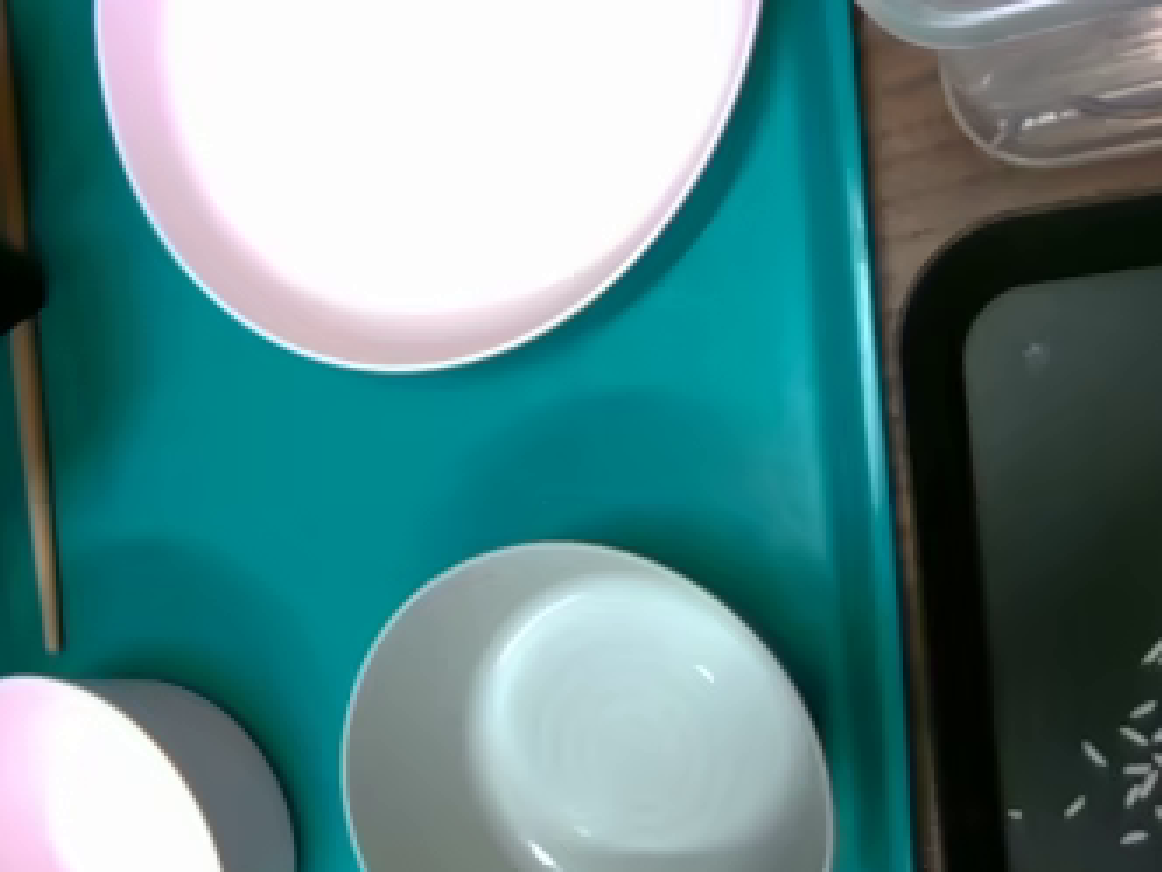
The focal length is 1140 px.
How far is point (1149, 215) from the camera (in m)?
0.24
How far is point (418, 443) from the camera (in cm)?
31.5
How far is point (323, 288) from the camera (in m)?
0.31
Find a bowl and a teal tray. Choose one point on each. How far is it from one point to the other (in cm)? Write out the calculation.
Bowl: at (593, 821), depth ≈ 30.7 cm
Teal tray: at (281, 485), depth ≈ 33.2 cm
Offset in the image plane ≈ 13.1 cm
Depth offset = 33.2 - 30.7 = 2.5 cm
Straight-line distance = √(offset in the image plane² + depth offset²) = √(13.1² + 2.5²) = 13.3 cm
